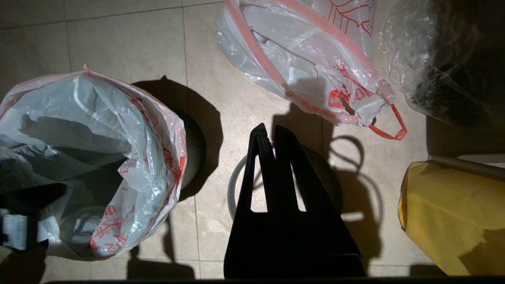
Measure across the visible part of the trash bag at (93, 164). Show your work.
Physical size ≈ 24.8 cm
Opposite edges: (93, 72), (93, 259)
Apparent size = 259 - 72 = 187 px
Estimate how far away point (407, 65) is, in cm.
45.1
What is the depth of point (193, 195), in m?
0.60
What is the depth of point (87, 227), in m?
0.35
